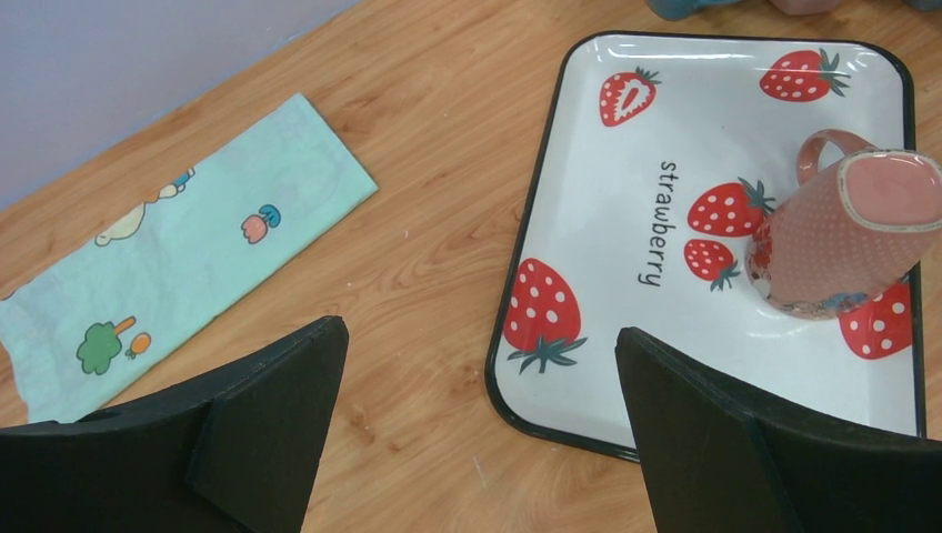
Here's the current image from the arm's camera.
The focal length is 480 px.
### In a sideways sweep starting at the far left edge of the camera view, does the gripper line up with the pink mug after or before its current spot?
after

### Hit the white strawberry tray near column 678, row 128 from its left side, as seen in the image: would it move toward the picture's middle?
no

